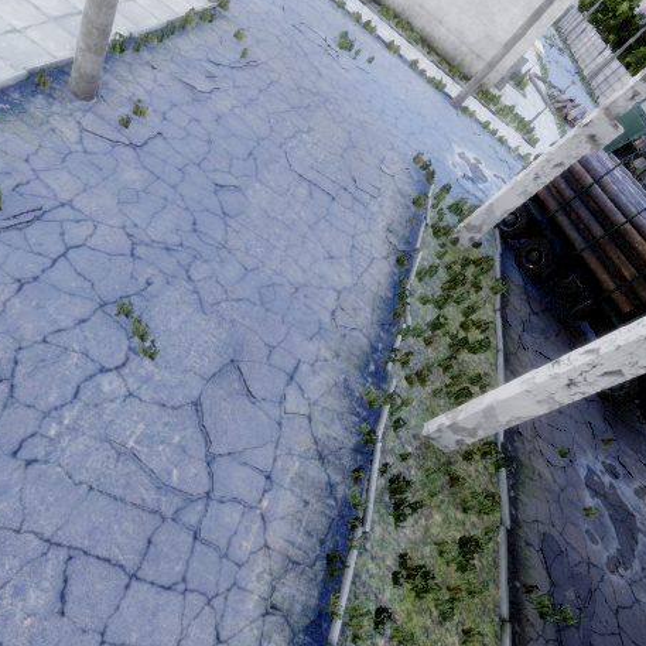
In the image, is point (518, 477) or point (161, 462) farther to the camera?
point (518, 477)

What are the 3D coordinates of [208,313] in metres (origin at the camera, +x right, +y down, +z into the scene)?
(-1.96, -0.19, 7.59)

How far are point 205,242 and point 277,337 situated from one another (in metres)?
2.25

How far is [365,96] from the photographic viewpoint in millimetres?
16084

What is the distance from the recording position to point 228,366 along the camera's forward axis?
7303 millimetres

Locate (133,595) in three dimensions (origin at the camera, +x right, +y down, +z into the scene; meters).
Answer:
(-2.13, 3.01, 5.20)

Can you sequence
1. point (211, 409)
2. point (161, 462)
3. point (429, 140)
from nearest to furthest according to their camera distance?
point (161, 462) → point (211, 409) → point (429, 140)

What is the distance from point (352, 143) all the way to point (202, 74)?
4868 millimetres

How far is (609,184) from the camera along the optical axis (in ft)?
43.5

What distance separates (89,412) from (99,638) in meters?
2.42

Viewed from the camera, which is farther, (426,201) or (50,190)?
(426,201)

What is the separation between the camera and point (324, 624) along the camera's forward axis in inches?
247

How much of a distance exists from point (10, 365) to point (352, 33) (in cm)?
1969

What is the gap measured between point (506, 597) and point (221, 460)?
17.6 feet

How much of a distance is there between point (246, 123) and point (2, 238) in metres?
6.75

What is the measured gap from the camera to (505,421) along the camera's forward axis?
317 inches

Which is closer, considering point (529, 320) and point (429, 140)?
point (529, 320)

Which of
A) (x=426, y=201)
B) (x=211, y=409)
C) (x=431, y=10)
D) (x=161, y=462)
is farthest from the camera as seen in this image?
(x=431, y=10)

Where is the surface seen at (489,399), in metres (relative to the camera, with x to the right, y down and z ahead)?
(2.79, 1.25, 7.98)

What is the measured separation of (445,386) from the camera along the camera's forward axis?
10119mm

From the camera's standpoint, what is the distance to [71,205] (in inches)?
278

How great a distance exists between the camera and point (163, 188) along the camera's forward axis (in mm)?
8375

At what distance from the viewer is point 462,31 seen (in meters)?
23.6
